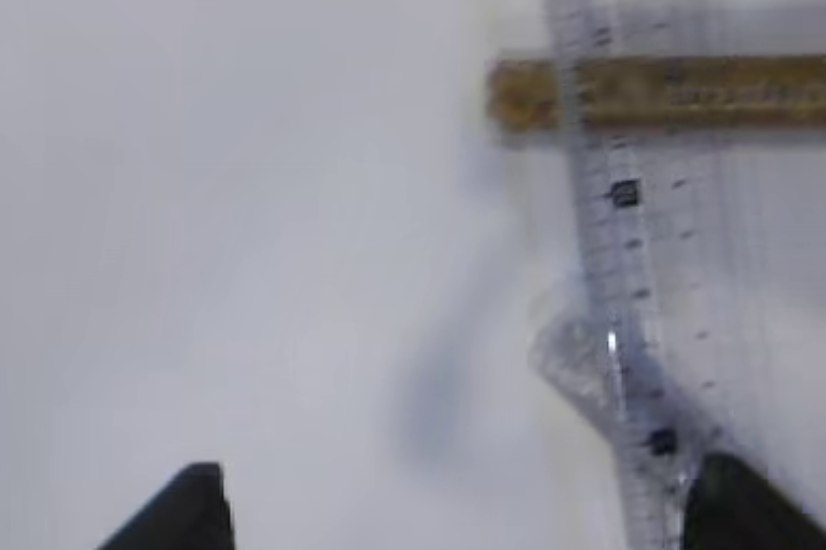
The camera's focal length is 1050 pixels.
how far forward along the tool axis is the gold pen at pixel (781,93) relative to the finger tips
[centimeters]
9.7 cm
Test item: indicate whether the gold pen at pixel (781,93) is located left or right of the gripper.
right
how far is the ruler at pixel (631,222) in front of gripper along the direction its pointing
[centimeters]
9.7 cm
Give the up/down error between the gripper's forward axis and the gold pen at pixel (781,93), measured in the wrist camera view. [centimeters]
2.0 cm up
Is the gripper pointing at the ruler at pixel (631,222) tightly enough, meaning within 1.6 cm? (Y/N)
N
